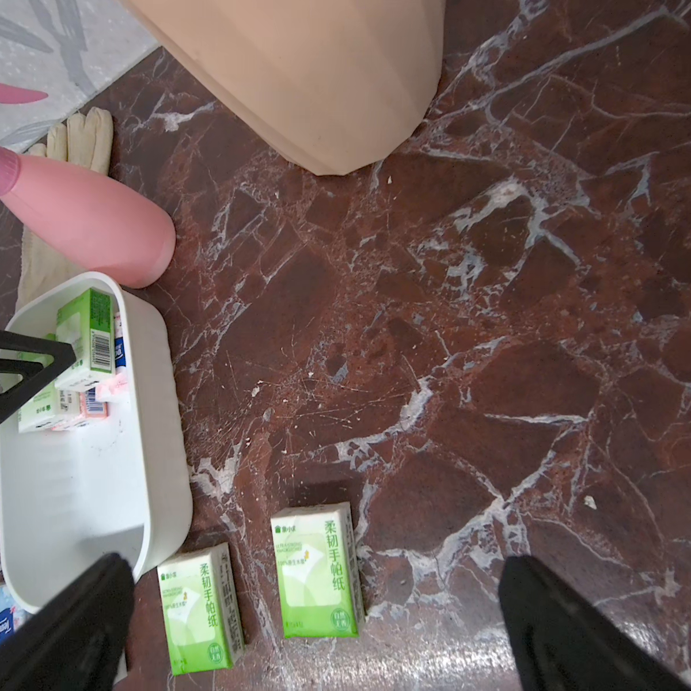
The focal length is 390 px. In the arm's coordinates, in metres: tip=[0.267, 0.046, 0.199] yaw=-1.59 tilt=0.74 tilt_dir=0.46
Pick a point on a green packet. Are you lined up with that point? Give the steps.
Green packet: at (314, 538)
Spot straight below the gripper: (426, 476)
Error right in the image ~ -0.072 m
Error up in the image ~ -0.039 m
Image right, in the arm's axes = (cos(yaw), sin(yaw)) = (cos(-1.59), sin(-1.59)) = (-0.019, -1.000)
Image up, in the arm's axes = (-sin(yaw), cos(yaw)) = (1.000, -0.019)
Move = error right * image right + error up * image up = -0.072 * (-0.019, -1.000) + (-0.039) * (1.000, -0.019) = (-0.038, 0.073) m
Target = tip + move = (0.267, 0.046) + (-0.038, 0.073) = (0.229, 0.119) m
Distance to move = sqrt((-0.038)**2 + 0.073**2) = 0.082 m
Lined up (within 0.02 m)? 0.082 >= 0.02, so no
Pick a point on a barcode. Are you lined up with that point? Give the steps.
Barcode: at (99, 339)
Spot straight below the gripper: (426, 476)
Error right in the image ~ -0.266 m
Error up in the image ~ 0.099 m
Image right, in the arm's axes = (cos(yaw), sin(yaw)) = (cos(-1.59), sin(-1.59)) = (-0.019, -1.000)
Image up, in the arm's axes = (-sin(yaw), cos(yaw)) = (1.000, -0.019)
Move = error right * image right + error up * image up = -0.266 * (-0.019, -1.000) + 0.099 * (1.000, -0.019) = (0.104, 0.264) m
Target = tip + move = (0.267, 0.046) + (0.104, 0.264) = (0.371, 0.310) m
Distance to move = sqrt(0.104**2 + 0.264**2) = 0.284 m
Lined up (within 0.02 m)? 0.284 >= 0.02, so no
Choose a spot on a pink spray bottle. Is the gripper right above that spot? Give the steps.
Pink spray bottle: at (111, 231)
Spot straight below the gripper: (426, 476)
Error right in the image ~ -0.246 m
Error up in the image ~ 0.183 m
Image right, in the arm's axes = (cos(yaw), sin(yaw)) = (cos(-1.59), sin(-1.59)) = (-0.019, -1.000)
Image up, in the arm's axes = (-sin(yaw), cos(yaw)) = (1.000, -0.019)
Move = error right * image right + error up * image up = -0.246 * (-0.019, -1.000) + 0.183 * (1.000, -0.019) = (0.188, 0.243) m
Target = tip + move = (0.267, 0.046) + (0.188, 0.243) = (0.455, 0.289) m
Distance to move = sqrt(0.188**2 + 0.243**2) = 0.307 m
Lined up (within 0.02 m)? 0.307 >= 0.02, so no
